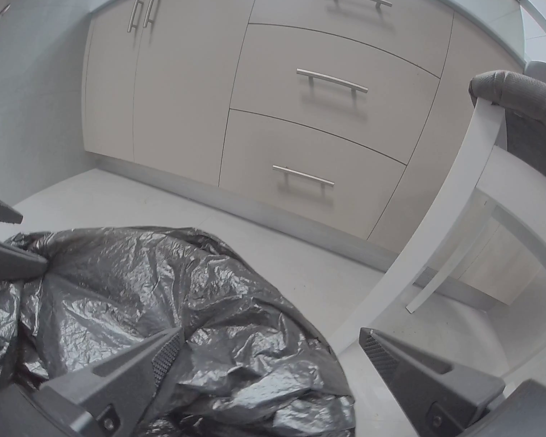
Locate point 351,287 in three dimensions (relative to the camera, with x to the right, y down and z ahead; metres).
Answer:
(0.220, 0.188, 0.476)

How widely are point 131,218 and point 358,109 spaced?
67.9 cm

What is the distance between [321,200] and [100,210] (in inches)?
27.41

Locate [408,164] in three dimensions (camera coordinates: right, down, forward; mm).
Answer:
(318, -134, 380)

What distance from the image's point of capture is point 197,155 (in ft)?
1.689

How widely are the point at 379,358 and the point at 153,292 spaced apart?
0.399ft

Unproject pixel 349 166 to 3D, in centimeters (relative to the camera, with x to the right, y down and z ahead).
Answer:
(18.1, -12.6, 42.6)

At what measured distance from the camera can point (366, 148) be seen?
0.397 m

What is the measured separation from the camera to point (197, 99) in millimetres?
440

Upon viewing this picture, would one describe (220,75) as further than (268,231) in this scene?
No

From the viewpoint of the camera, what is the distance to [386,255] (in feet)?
1.788

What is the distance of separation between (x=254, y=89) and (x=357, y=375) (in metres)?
0.653

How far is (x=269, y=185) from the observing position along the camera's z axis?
0.502 m

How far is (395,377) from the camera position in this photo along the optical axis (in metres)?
0.051

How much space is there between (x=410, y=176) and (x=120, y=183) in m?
1.012

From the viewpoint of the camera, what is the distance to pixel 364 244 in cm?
55.2

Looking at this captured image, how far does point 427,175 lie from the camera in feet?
1.231

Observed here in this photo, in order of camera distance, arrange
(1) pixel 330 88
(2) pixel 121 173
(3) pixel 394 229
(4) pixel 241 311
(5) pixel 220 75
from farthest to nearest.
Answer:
1. (2) pixel 121 173
2. (3) pixel 394 229
3. (5) pixel 220 75
4. (1) pixel 330 88
5. (4) pixel 241 311

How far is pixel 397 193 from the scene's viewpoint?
1.367ft

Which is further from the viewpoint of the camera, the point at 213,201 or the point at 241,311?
the point at 213,201

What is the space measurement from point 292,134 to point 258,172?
133mm

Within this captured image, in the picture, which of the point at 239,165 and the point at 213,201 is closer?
the point at 239,165

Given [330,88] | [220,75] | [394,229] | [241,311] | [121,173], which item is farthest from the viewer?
[121,173]
